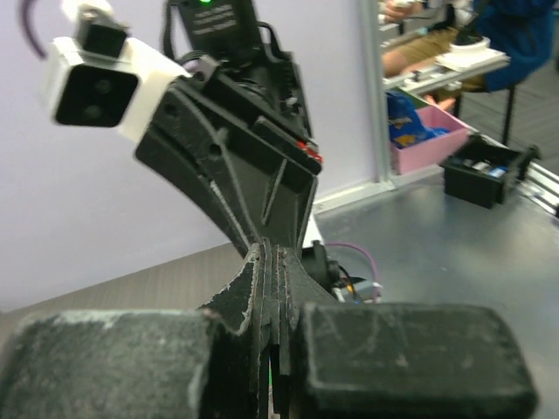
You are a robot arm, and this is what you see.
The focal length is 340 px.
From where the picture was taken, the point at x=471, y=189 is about 67.6 cm away.
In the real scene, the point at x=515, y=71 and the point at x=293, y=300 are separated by 159.8 cm, point to point.
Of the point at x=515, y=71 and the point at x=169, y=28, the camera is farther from the point at x=515, y=71.
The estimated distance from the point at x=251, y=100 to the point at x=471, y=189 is 61.8 cm.
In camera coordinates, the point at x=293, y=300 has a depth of 8.4 cm.
